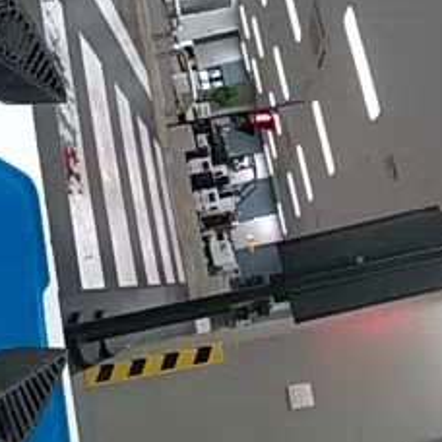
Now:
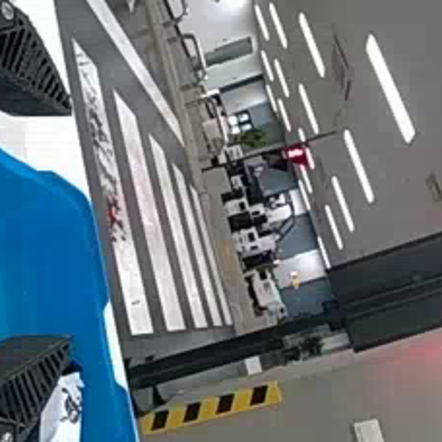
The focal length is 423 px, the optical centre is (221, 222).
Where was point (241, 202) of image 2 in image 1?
[205, 161]
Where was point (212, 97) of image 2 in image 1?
[184, 50]
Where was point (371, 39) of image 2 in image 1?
[349, 11]
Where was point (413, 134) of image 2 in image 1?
[379, 113]
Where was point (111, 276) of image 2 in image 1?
[63, 232]
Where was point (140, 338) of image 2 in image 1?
[91, 292]
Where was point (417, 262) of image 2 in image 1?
[362, 244]
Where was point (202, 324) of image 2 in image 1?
[155, 281]
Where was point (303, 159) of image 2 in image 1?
[270, 125]
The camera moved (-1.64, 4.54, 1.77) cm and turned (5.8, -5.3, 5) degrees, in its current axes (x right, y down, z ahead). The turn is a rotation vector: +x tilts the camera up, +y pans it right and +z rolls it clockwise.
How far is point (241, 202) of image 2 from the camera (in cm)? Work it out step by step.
Same point in image 1: (205, 161)
Lens distortion: small
Corrected for the turn = (205, 161) rotated by (-5.8, 5.3, -5) degrees = (241, 204)
Disparity in y = 204 - 202 = 2 px, too small to triangulate
Depth by eye ~ 809.4 cm
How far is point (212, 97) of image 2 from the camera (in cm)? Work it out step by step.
Same point in image 1: (184, 50)
Lens distortion: small
Corrected for the turn = (184, 50) rotated by (-5.8, 5.3, -5) degrees = (211, 101)
Disparity in y = 101 - 97 = 4 px, too small to triangulate
Depth by eye ~ 765.4 cm
